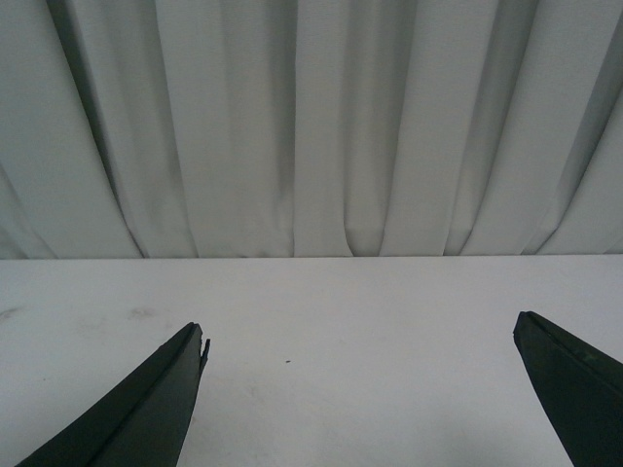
the point at (514, 260) depth from viewpoint: 59.0 centimetres
viewer distance to the point at (66, 25): 41.5 centimetres
larger camera distance the point at (592, 319) or the point at (358, 447): the point at (592, 319)
distance camera to the point at (59, 125): 45.8 centimetres
depth reading for the point at (285, 85): 43.7 centimetres
estimated depth of the point at (584, 69): 41.5 centimetres
